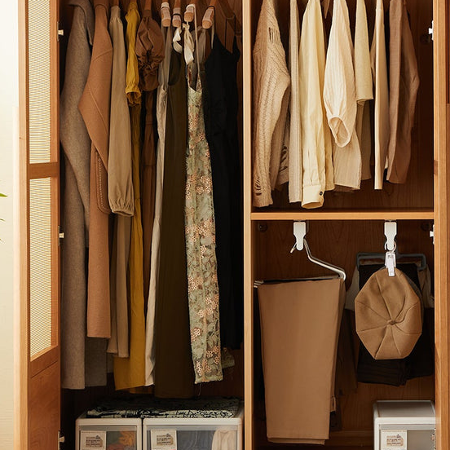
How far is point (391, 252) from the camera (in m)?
3.057
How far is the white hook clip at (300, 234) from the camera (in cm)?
309.2
